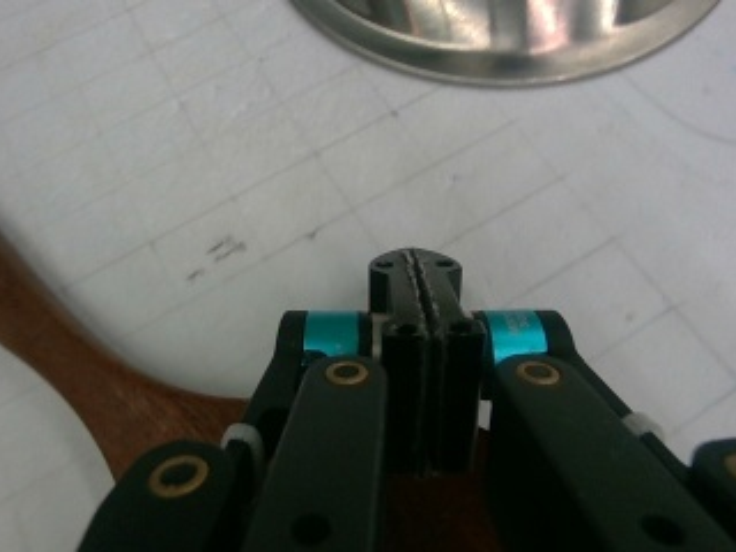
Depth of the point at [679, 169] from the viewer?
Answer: Approximately 12.2 cm
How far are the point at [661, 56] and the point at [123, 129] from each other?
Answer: Approximately 14.7 cm
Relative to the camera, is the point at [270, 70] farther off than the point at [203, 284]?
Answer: Yes
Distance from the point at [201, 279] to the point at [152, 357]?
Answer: Approximately 2.1 cm
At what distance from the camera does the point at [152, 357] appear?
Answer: Approximately 11.3 cm
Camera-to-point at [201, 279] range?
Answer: Approximately 11.9 cm
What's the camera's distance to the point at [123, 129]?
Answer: Approximately 13.6 cm
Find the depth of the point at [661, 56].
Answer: Approximately 13.4 cm
